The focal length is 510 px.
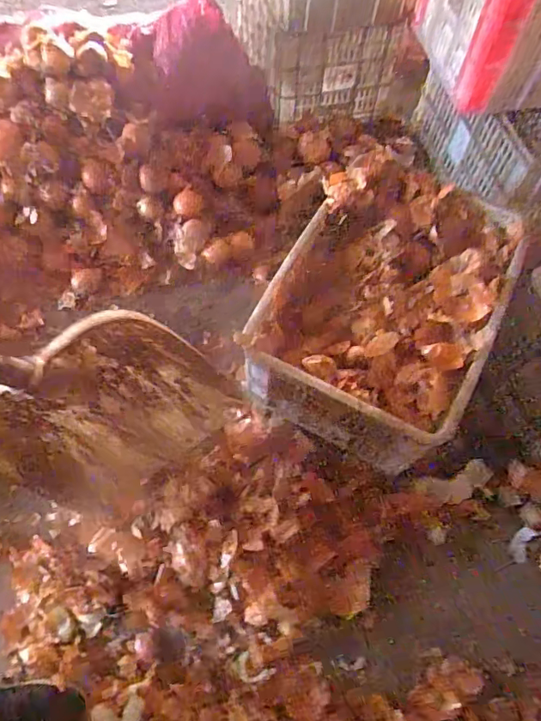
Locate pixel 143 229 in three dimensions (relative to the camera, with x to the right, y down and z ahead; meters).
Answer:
(-0.288, -0.298, 1.153)

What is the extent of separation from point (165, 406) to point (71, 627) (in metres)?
0.41

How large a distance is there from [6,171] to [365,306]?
80.0 centimetres

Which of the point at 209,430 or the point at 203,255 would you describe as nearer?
the point at 209,430

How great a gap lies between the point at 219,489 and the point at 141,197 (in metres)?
0.68

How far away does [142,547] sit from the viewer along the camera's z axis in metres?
0.87

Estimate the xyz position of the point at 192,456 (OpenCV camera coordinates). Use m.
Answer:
(-0.141, 0.174, 0.922)

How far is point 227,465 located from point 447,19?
1046 mm

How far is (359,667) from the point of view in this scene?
85.3cm

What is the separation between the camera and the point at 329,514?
902 millimetres

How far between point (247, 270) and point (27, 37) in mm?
664

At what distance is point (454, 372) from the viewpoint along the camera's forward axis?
80.0 centimetres

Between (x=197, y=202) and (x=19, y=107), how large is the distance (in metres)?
0.41

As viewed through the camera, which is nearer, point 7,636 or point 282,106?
point 7,636

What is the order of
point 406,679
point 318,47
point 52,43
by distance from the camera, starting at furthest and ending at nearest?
point 318,47 > point 52,43 > point 406,679

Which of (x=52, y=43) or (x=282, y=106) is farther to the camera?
(x=282, y=106)

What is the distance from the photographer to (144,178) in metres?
1.14

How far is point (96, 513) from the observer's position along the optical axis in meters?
0.93

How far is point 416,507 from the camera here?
0.92m

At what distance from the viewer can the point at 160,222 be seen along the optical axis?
115.9 centimetres

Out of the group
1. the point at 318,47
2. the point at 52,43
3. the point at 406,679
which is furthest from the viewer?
the point at 318,47

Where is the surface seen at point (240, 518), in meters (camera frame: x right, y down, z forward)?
(-0.052, 0.272, 0.871)

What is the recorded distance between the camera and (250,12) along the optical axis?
4.677 feet
